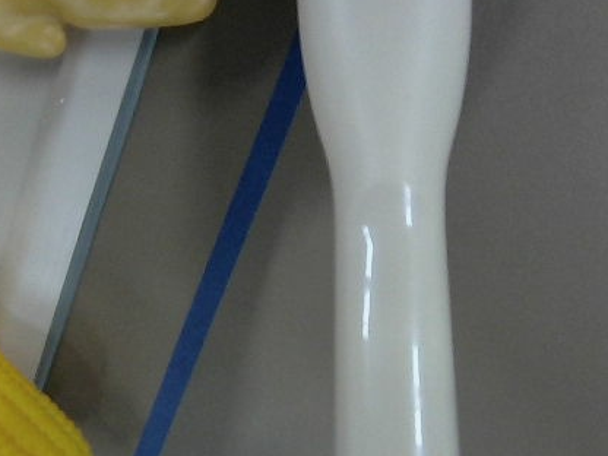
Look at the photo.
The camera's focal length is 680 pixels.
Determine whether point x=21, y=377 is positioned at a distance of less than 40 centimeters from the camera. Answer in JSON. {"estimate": true}
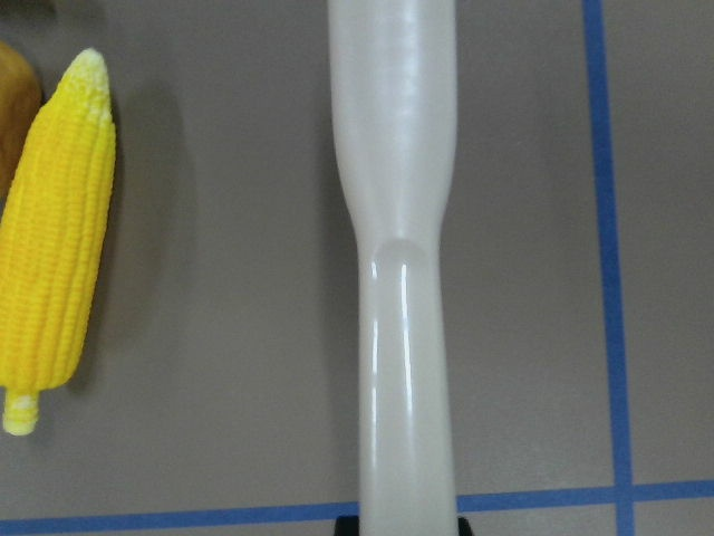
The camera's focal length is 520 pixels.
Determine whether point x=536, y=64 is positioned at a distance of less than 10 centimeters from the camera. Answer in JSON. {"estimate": false}
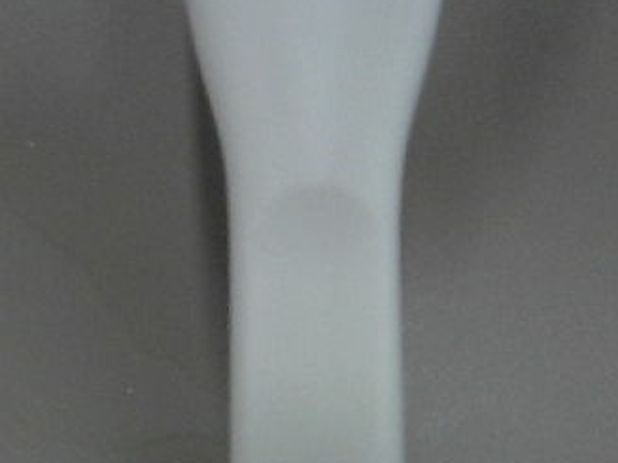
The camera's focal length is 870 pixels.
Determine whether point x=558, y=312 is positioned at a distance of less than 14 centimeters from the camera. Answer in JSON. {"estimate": false}
